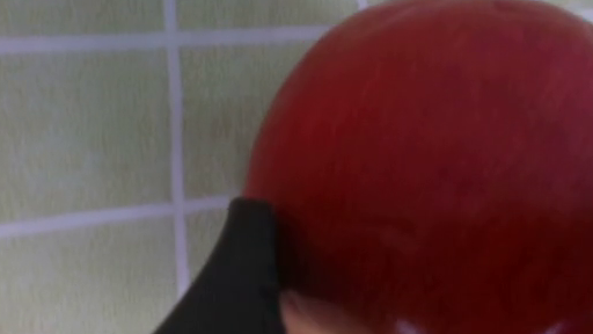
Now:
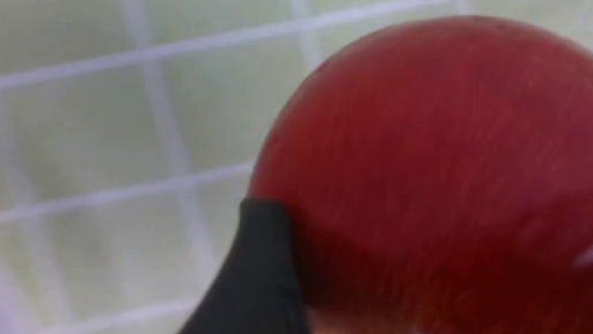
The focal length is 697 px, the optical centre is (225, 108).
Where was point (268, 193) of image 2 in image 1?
on the gripper
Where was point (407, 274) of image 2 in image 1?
moved
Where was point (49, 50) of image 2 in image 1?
out of view
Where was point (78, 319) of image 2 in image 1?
out of view
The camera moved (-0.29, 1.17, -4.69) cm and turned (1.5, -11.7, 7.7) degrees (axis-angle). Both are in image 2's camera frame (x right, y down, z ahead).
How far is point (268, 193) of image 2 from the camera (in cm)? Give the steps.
In image 1: it moves with the camera, so can't triangulate
Estimated depth ≈ 11.0 cm
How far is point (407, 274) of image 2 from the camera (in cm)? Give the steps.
In image 1: it moved, so can't triangulate
Estimated depth ≈ 9.3 cm
